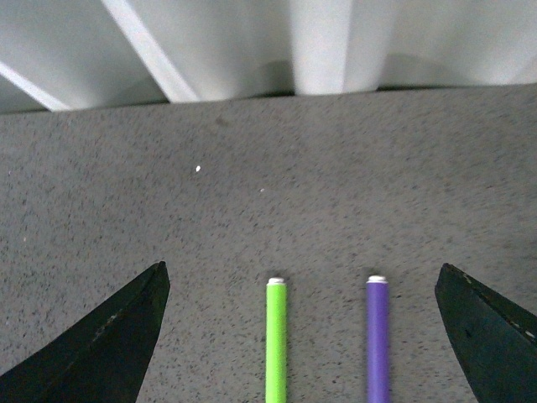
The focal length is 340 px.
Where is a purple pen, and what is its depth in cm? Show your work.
Location: (377, 337)
Endpoints: (367, 339), (389, 339)
Apparent size = 389 - 367 = 22 px
True size ≈ 1.6 cm
Distance from the camera = focal length × true size / apparent size = 340 × 1.6 / 22 = 24.7 cm
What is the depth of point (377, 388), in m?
0.238
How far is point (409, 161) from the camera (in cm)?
29.9
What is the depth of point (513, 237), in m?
0.266
